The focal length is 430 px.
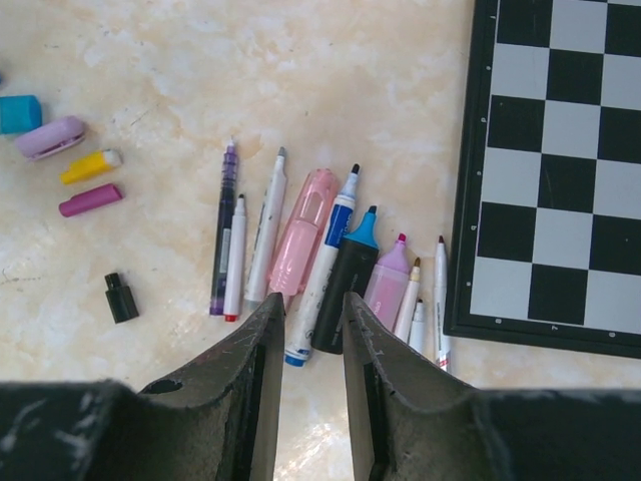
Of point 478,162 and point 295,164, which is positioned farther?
point 295,164

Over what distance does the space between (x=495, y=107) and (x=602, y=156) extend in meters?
0.07

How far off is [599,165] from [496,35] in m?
0.11

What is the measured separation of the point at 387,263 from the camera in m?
0.28

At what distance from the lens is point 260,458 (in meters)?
0.09

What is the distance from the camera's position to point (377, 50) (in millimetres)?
309

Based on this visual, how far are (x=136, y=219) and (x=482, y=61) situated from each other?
25.9cm

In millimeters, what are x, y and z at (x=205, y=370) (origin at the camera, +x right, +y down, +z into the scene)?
(-22, 25, 83)

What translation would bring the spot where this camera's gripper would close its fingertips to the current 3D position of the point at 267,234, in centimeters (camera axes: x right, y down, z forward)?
(-3.3, -2.5, 14.1)

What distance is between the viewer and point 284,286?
0.28m

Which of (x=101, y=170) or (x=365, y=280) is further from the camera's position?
(x=101, y=170)

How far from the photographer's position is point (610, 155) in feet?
0.90

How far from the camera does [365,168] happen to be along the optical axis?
301 mm

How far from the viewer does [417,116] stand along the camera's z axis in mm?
303

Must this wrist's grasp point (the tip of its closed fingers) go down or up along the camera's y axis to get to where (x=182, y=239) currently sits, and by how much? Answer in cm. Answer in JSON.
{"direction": "up", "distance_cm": 2.2}

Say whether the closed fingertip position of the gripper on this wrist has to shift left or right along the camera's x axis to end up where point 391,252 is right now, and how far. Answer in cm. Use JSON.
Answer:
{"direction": "right", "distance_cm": 4.9}

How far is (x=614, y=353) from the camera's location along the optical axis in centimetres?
26.3

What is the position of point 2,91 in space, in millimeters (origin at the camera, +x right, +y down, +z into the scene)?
(-233, -109, 317)

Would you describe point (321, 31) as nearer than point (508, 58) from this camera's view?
No

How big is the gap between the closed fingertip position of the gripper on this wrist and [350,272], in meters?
0.13

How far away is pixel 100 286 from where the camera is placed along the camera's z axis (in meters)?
0.30

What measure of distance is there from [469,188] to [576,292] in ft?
0.30

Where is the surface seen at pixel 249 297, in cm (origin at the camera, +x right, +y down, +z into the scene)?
(-4.6, 3.7, 28.5)

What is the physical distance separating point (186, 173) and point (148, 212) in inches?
1.50

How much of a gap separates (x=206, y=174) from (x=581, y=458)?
298mm
